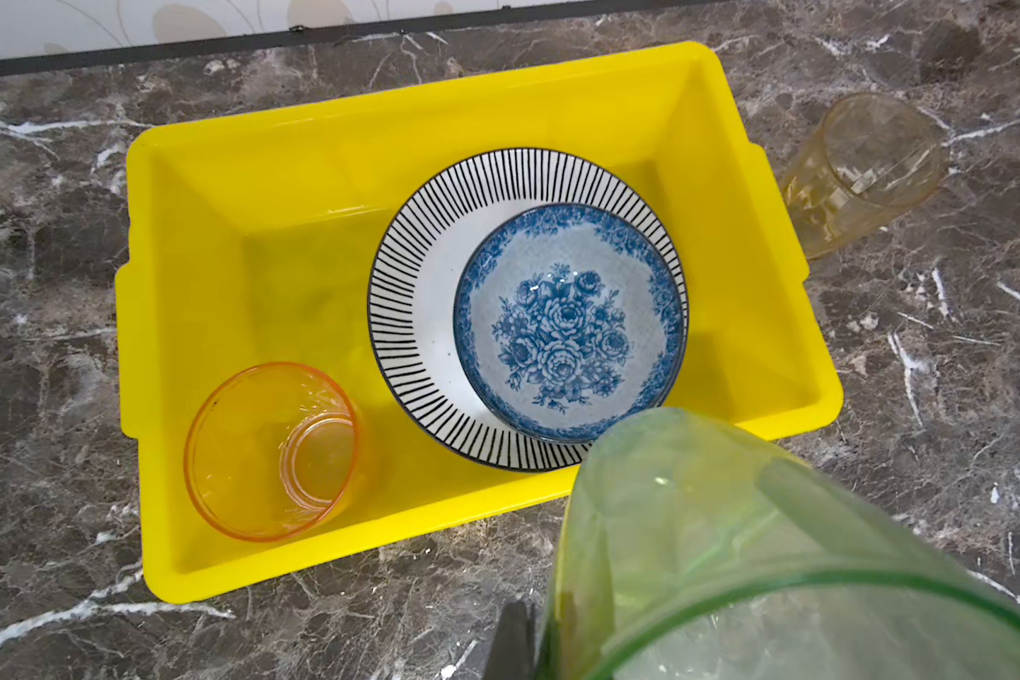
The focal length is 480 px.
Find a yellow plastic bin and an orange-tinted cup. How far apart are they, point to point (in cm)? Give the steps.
Yellow plastic bin: at (310, 173), depth: about 31.8 cm
Orange-tinted cup: at (273, 452), depth: about 31.8 cm
Gap in the image plane: about 17.6 cm
Depth gap = 31.8 - 31.8 = 0.0 cm
Total distance = sqrt(gap in the image plane^2 + depth gap^2) = sqrt(17.6^2 + 0.0^2) = 17.6 cm
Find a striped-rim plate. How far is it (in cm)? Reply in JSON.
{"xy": [412, 348], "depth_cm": 30.7}
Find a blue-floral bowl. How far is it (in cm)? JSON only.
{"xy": [559, 320], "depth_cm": 28.6}
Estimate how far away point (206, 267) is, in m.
0.303
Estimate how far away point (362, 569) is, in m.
0.317
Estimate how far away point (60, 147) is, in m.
0.373
